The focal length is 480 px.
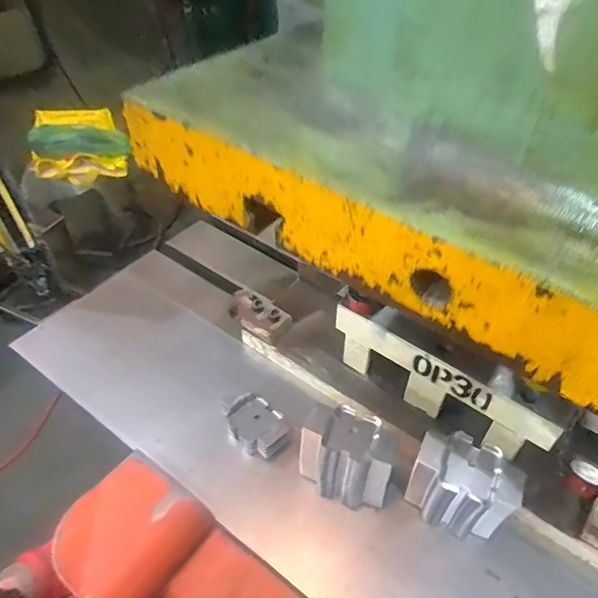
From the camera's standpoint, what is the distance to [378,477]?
0.514 m

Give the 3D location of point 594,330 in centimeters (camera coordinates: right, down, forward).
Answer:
(16.8, 1.7, 25.4)

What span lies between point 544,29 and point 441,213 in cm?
11.9

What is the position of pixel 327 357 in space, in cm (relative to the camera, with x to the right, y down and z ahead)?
(4.2, 7.7, 65.3)

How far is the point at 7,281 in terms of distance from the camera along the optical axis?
1.853 m

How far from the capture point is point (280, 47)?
1.629ft

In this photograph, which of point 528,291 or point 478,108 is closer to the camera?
point 528,291

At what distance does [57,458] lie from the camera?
1.597 m

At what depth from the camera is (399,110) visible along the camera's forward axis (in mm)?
337

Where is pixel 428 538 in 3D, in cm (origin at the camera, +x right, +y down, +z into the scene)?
(14.8, 26.7, 54.0)

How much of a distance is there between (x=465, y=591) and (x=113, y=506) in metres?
0.380

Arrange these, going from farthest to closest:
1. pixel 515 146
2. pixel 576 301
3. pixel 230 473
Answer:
pixel 230 473 > pixel 515 146 > pixel 576 301

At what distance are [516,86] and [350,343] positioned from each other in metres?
0.402

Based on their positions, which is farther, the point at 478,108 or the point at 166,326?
the point at 166,326

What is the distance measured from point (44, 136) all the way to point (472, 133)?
170.3 centimetres

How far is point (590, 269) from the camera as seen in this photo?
10.37 inches

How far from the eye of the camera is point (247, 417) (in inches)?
24.25

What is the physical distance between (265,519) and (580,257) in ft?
1.496

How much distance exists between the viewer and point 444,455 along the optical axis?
47.4 cm

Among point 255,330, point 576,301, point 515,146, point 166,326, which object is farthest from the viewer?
point 166,326

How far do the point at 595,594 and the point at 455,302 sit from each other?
1.363 feet

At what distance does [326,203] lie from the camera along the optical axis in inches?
12.97

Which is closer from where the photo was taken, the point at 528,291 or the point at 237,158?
the point at 528,291
